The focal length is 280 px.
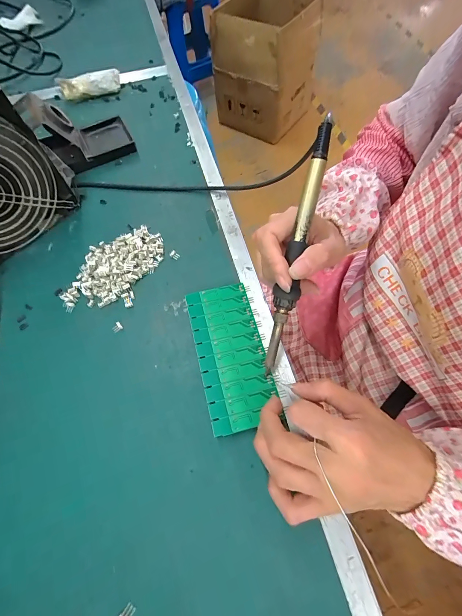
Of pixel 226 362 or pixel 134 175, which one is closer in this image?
pixel 226 362

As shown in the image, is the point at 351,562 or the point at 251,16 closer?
the point at 351,562

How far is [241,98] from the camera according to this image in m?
1.453

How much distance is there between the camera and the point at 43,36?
0.579 meters

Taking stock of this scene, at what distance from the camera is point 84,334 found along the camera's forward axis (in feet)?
0.974

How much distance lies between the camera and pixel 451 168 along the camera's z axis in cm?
22.6

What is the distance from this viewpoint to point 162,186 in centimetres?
37.6

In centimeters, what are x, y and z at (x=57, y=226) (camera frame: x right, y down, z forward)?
(-21.8, -10.2, 35.8)

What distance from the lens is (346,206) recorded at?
0.934 ft

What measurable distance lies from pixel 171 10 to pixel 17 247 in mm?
1733

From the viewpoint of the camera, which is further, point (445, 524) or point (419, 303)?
point (419, 303)

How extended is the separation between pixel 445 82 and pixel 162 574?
461 mm

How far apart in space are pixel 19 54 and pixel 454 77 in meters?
0.731

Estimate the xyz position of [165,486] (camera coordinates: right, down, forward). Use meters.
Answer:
(-0.055, 0.150, 0.238)

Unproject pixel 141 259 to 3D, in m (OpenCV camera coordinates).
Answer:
(-0.101, -0.055, 0.321)

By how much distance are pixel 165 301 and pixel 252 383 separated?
12.7 cm

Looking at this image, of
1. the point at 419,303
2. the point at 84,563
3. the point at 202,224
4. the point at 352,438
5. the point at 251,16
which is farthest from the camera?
the point at 251,16

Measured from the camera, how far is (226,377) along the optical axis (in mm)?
258

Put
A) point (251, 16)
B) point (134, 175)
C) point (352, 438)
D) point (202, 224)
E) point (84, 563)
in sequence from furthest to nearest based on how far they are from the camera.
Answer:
point (251, 16)
point (134, 175)
point (202, 224)
point (84, 563)
point (352, 438)

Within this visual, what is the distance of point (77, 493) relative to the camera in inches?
9.37

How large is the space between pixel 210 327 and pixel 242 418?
0.089m

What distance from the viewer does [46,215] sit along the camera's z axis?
34.5cm

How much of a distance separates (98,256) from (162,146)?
20.5 cm
